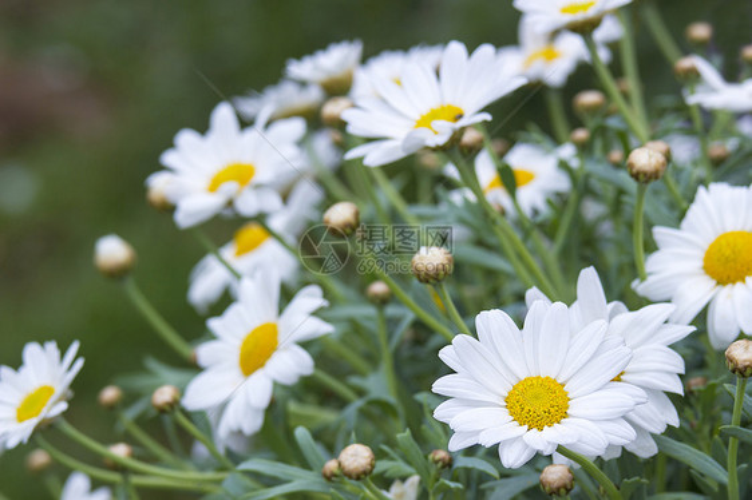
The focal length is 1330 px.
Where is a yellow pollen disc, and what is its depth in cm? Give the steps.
Pixel: (538, 403)
Endpoints: (506, 403), (568, 403)
Span in the image = 568 - 506 = 62 px
Physical span ≈ 1.2 cm
Distance from the camera = focal length × physical span / span in the image = 1330 × 1.2 / 62 = 25.7 cm
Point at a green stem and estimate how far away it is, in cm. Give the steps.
Pixel: (134, 461)
Endpoints: (56, 427), (222, 480)
Span in the image = √((222 - 56)² + (480 - 427)²) = 174 px
Physical span ≈ 4.3 cm
Distance from the camera = focal length × physical span / span in the image = 1330 × 4.3 / 174 = 32.9 cm
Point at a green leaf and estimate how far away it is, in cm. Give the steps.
Pixel: (692, 459)
Endpoints: (654, 437), (727, 477)
Span in the image = √((727 - 654)² + (477 - 437)²) = 83 px
Physical span ≈ 1.7 cm
Distance from the camera = focal length × physical span / span in the image = 1330 × 1.7 / 83 = 27.2 cm
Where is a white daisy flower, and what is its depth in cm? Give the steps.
Pixel: (537, 387)
Endpoints: (432, 387), (644, 395)
Span in the image = √((644 - 432)² + (395 - 387)²) = 212 px
Physical span ≈ 4.3 cm
Distance from the camera = focal length × physical span / span in the image = 1330 × 4.3 / 212 = 27.0 cm
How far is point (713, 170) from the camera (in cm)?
36.6
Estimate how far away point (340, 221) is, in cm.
32.0
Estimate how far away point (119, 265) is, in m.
0.40
